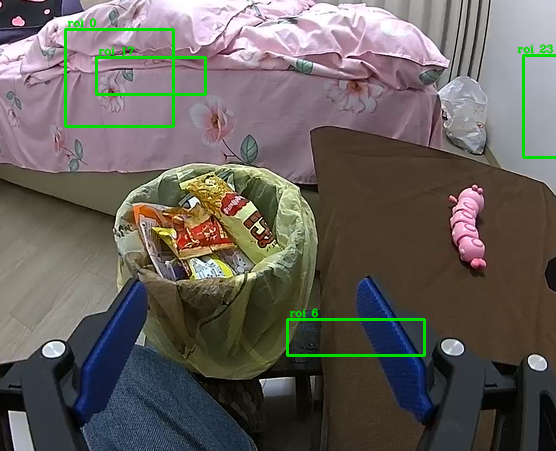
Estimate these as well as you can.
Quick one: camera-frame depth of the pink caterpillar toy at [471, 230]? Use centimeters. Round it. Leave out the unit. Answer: 33
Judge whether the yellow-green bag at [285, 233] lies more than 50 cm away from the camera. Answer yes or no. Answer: no
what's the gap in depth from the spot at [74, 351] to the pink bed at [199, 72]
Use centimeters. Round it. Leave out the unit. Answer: 57
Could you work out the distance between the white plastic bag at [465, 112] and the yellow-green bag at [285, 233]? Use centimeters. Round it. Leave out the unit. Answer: 175
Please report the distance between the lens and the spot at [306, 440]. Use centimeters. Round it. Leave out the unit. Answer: 62
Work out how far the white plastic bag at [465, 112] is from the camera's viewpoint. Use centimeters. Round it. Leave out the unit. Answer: 160
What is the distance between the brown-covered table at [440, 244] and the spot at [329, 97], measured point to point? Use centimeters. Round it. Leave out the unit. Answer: 40
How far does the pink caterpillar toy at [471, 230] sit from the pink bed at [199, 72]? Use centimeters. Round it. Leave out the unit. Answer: 61
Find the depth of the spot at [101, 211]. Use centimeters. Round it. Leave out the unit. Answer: 104
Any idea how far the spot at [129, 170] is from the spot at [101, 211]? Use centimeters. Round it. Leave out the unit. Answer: 28
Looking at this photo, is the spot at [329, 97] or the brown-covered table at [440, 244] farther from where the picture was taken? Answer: spot at [329, 97]
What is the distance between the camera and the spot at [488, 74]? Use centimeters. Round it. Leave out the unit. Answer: 171
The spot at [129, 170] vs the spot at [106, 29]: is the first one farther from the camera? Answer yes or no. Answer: yes
